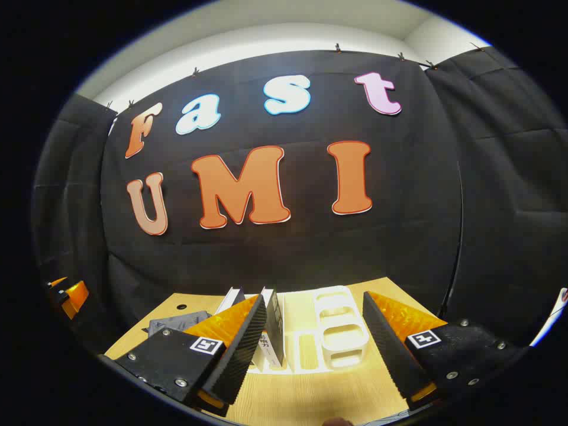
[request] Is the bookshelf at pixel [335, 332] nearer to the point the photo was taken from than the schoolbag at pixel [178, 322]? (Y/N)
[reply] Y
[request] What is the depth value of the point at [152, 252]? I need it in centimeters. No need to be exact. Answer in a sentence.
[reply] The camera is separated from the point at [152, 252] by 80 cm.
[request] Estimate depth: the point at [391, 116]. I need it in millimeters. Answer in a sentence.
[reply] The camera sees the point at [391, 116] at a depth of 616 mm.
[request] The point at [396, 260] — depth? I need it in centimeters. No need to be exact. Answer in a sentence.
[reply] The camera sees the point at [396, 260] at a depth of 75 cm.
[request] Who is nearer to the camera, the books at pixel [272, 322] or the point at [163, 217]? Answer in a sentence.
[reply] Measured from the camera, the closer of the books at pixel [272, 322] and the point at [163, 217] is the books at pixel [272, 322].
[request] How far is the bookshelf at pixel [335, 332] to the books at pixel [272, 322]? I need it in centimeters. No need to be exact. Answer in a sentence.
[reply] As the crow flies, the bookshelf at pixel [335, 332] to the books at pixel [272, 322] is 15 cm.
